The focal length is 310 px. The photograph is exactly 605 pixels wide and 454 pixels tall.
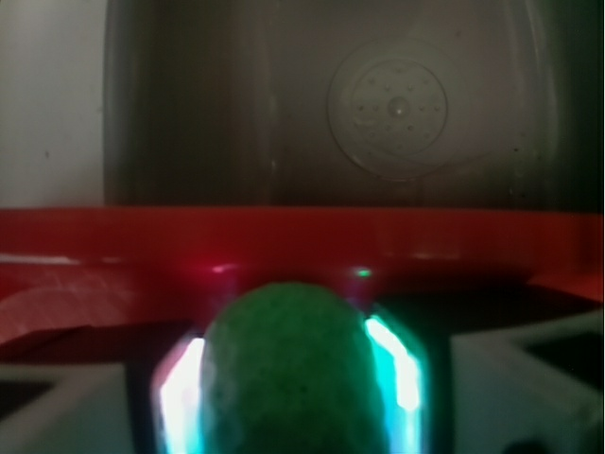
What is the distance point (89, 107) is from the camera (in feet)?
0.260

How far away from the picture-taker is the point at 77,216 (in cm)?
5.6

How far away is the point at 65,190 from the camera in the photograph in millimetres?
81

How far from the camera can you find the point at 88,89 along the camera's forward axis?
0.259ft

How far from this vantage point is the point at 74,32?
3.11 inches

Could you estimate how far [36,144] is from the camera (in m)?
0.080

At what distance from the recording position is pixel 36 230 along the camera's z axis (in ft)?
0.185
